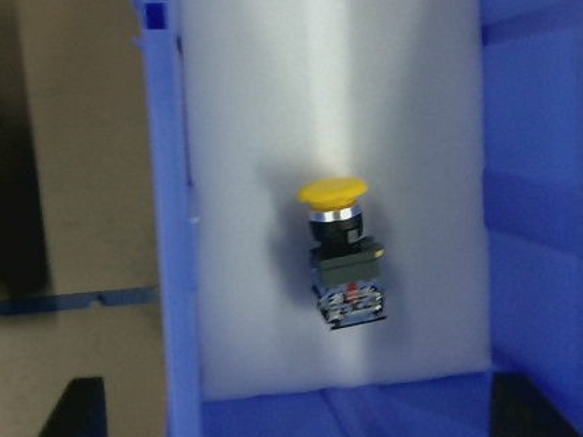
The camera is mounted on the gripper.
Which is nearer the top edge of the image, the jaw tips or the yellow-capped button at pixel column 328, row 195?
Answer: The yellow-capped button at pixel column 328, row 195 is closer to the top edge than the jaw tips.
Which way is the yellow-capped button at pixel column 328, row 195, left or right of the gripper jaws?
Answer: My answer: right.
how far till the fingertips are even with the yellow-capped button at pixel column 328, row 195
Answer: Around 18.0 centimetres forward.
